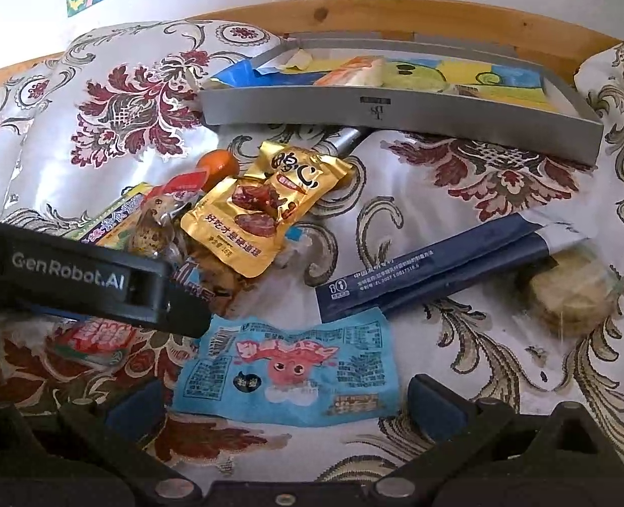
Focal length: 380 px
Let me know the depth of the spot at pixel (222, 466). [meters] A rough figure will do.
around 0.10 metres
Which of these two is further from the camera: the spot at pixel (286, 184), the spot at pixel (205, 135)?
the spot at pixel (205, 135)
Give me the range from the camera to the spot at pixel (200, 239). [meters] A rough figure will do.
around 0.21 metres
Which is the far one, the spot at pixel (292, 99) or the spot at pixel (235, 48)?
the spot at pixel (235, 48)
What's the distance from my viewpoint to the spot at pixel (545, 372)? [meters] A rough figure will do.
around 0.14 metres
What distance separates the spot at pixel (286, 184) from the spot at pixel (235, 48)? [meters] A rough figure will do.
around 0.28 metres
